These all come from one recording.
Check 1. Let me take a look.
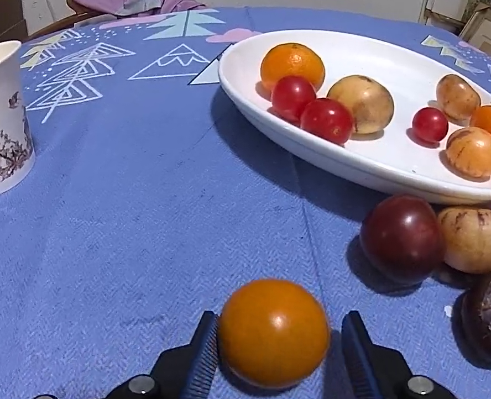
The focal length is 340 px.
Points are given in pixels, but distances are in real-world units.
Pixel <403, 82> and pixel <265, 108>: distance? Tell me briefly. Pixel <403, 82> and pixel <265, 108> are 16.4 cm apart.
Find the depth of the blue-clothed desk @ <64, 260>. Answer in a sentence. The camera is separated from the blue-clothed desk @ <64, 260> by 14.6 cm.
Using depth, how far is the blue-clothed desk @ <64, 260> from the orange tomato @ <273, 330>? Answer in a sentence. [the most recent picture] A string stretched from the blue-clothed desk @ <64, 260> to the orange tomato @ <273, 330> would measure 10.9 cm.
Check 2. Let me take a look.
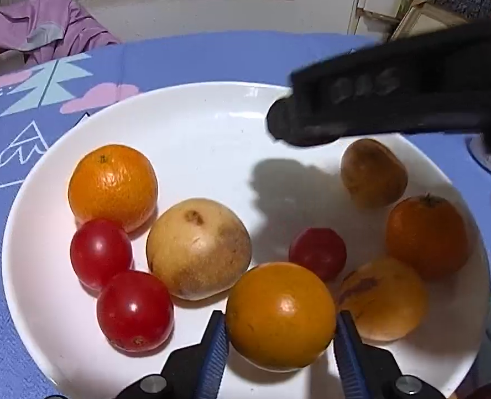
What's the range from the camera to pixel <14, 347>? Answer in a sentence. From the look of it, pixel <14, 347> is 12.5 cm from the camera.
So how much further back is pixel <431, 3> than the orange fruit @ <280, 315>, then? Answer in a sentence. The extra depth of pixel <431, 3> over the orange fruit @ <280, 315> is 105.8 cm.
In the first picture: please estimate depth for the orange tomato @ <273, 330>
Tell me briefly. The depth at the orange tomato @ <273, 330> is 9.5 cm.
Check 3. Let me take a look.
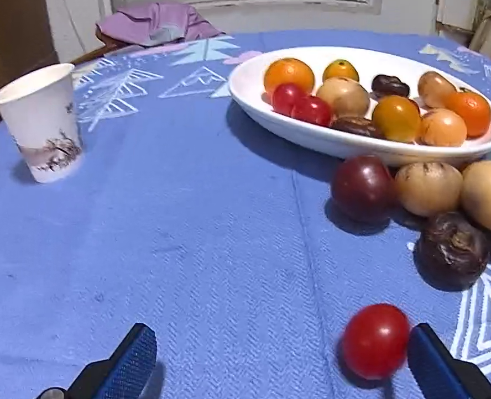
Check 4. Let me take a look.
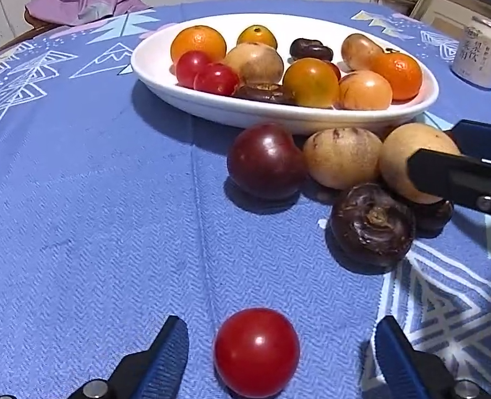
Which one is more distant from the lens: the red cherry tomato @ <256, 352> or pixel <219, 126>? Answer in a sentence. For the red cherry tomato @ <256, 352> versus pixel <219, 126>, the deeper object is pixel <219, 126>.
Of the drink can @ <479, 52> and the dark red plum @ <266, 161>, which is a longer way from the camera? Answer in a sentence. Given the drink can @ <479, 52> and the dark red plum @ <266, 161>, the farther one from the lens is the drink can.
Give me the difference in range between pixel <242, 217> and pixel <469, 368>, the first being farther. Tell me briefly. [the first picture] The range offset of pixel <242, 217> beyond pixel <469, 368> is 5.9 cm.
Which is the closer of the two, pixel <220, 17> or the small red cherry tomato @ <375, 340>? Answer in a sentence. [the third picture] Of the two, pixel <220, 17> and the small red cherry tomato @ <375, 340>, the one nearest the camera is the small red cherry tomato @ <375, 340>.
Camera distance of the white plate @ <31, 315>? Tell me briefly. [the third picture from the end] The white plate @ <31, 315> sits 10.6 cm from the camera.
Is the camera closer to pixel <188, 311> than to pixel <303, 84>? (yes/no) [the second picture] no
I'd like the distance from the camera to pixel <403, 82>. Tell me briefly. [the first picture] Measured from the camera, pixel <403, 82> is 29.9 cm away.
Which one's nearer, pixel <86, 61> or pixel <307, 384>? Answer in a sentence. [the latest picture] In the depth comparison of pixel <86, 61> and pixel <307, 384>, the closer one is pixel <307, 384>.
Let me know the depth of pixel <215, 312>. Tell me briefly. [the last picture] Measured from the camera, pixel <215, 312> is 13.1 cm away.
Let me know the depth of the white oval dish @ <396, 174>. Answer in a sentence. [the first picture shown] In camera coordinates, the white oval dish @ <396, 174> has a depth of 14.1 cm.
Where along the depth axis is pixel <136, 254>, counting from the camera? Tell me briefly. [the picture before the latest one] Pixel <136, 254> has a depth from the camera of 18.3 cm.
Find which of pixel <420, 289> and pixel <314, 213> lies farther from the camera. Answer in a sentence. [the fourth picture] Of pixel <420, 289> and pixel <314, 213>, the one sitting further away is pixel <314, 213>.
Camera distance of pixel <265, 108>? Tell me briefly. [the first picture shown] The image puts pixel <265, 108> at a depth of 23.3 cm.
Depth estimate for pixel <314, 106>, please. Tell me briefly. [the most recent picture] The distance from the camera to pixel <314, 106> is 22.0 cm.
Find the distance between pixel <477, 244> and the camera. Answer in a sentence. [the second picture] Relative to the camera, pixel <477, 244> sits at a depth of 15.2 cm.
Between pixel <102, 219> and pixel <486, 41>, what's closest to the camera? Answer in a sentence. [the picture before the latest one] Of pixel <102, 219> and pixel <486, 41>, the camera is closer to pixel <102, 219>.
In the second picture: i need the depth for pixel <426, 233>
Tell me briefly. The z-distance from the camera to pixel <426, 233> is 14.5 cm.
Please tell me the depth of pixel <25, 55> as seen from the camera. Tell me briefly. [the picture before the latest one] Along the camera's viewing axis, pixel <25, 55> is 94.7 cm out.
